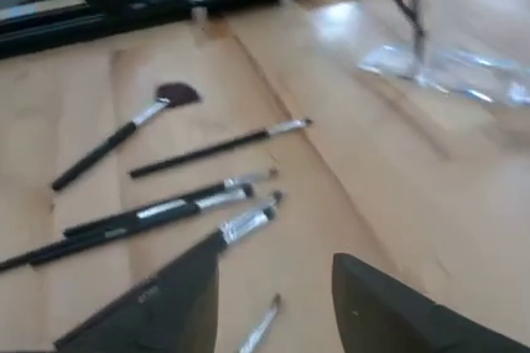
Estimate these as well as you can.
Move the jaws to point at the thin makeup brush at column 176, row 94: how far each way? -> 2.7 inches to the left, 0.8 inches up
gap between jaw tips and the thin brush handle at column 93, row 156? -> Roughly 9.0 inches
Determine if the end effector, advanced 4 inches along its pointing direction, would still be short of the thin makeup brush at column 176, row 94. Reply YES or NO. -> YES
